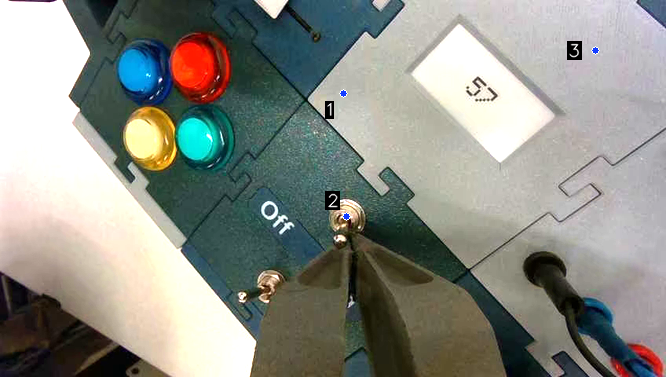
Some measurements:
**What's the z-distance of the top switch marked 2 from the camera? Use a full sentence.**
Measured from the camera, the top switch marked 2 is 149 mm away.

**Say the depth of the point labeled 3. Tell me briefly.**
The point labeled 3 sits 116 mm from the camera.

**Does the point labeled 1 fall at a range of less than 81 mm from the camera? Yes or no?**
No.

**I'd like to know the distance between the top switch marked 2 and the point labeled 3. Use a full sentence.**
The vector from the top switch marked 2 to the point labeled 3 has a length of 110 mm.

